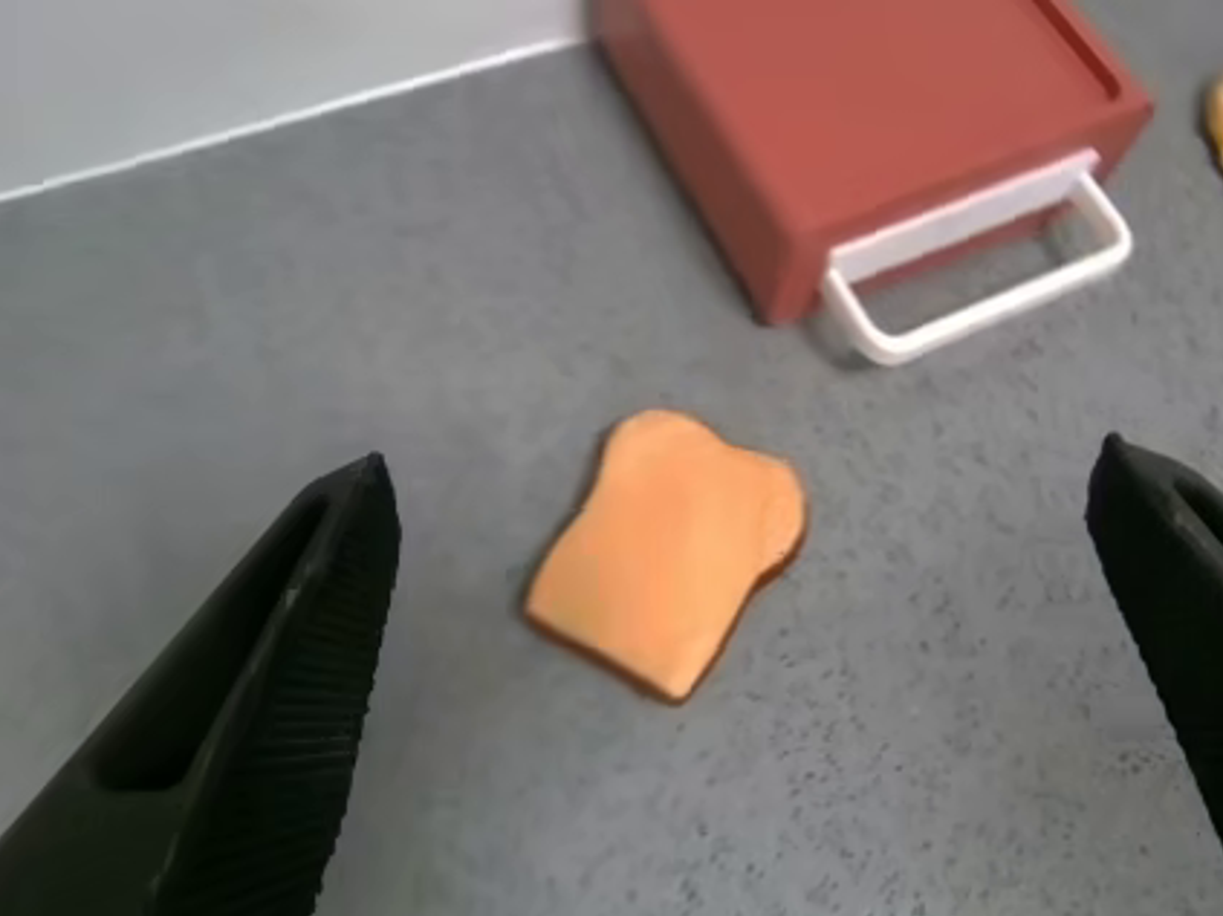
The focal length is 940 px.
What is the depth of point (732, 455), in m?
0.41
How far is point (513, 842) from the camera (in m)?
0.37
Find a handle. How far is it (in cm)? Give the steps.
Location: (1059, 183)
Opposite edges: (951, 203), (1000, 320)
Apparent size = √((1000 − 951)² + (320 − 203)²) = 127 px
Physical size ≈ 5.9 cm
Depth = focal length × physical size ÷ apparent size = 940 × 5.9 ÷ 127 = 43.7 cm
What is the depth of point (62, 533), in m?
0.41
